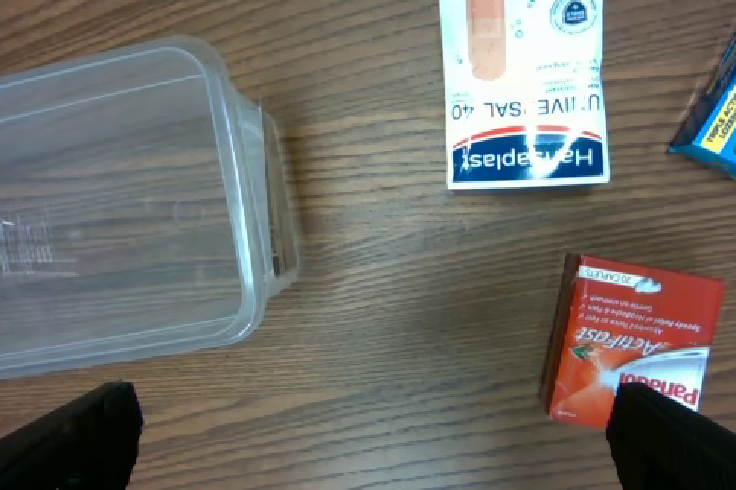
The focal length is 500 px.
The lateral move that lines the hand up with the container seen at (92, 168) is 0.184 m to the left.
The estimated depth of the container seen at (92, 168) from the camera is 0.325 m.
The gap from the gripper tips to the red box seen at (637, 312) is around 0.203 m.
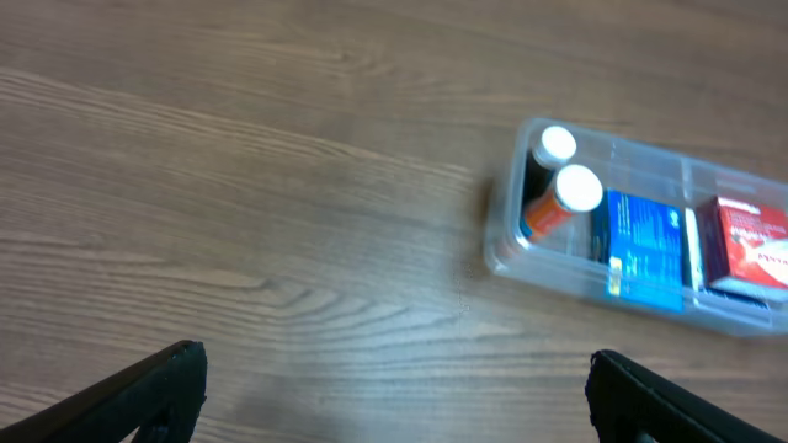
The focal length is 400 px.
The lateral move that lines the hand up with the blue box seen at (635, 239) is 0.243 m to the right.
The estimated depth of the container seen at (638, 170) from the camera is 0.389 m.
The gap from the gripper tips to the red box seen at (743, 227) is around 0.437 m.
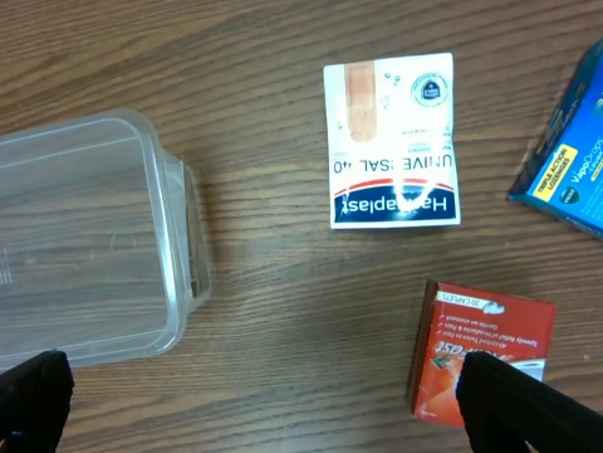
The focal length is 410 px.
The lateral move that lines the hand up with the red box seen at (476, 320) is 0.133 m to the right.
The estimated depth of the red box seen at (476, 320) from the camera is 0.250 m.
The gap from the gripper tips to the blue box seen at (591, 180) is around 0.255 m.
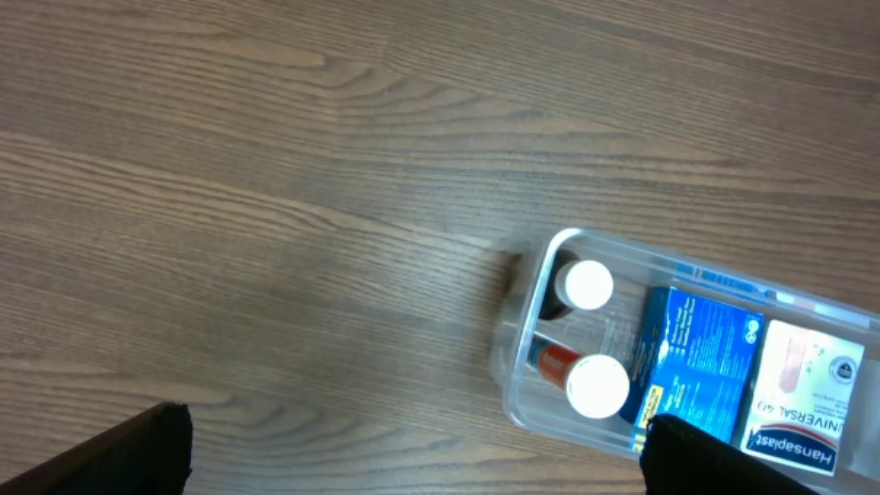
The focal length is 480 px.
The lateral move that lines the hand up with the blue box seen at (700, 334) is 0.224 m to the right.
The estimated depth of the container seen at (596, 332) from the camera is 0.399 m.
